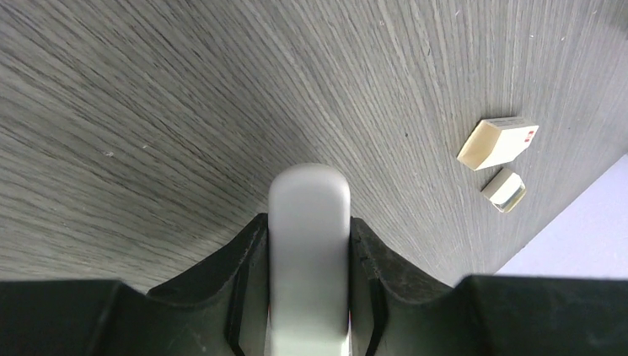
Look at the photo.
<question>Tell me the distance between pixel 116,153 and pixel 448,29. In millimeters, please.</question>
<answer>134</answer>
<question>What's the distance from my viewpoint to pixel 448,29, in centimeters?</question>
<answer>15.2</answer>
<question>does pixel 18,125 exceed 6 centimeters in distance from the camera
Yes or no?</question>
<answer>Yes.</answer>
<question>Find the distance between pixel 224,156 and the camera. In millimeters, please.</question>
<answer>125</answer>
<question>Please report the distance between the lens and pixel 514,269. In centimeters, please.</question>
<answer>71.1</answer>
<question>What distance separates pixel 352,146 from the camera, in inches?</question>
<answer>6.5</answer>
